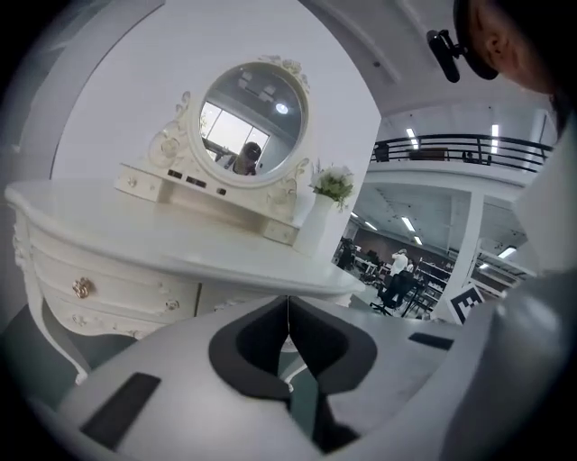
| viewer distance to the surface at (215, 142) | 0.454 m |
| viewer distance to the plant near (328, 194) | 0.493 m |
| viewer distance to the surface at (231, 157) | 0.504 m |
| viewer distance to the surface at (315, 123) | 0.604 m |
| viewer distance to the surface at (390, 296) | 2.067 m |
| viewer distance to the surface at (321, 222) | 0.515 m |
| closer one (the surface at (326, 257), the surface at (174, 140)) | The surface at (174, 140) |
